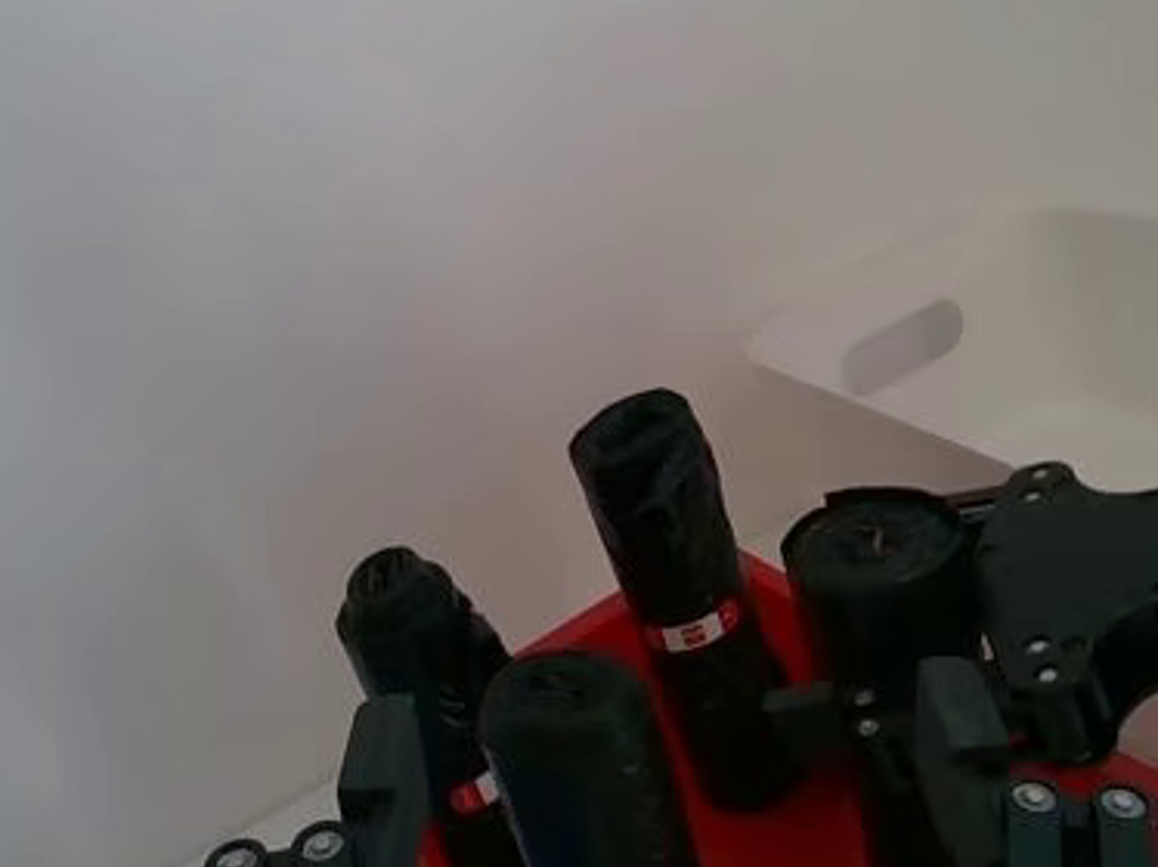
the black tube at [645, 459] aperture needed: 1.5 in
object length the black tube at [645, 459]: 6.1 in
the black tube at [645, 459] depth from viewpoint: 15.5 in
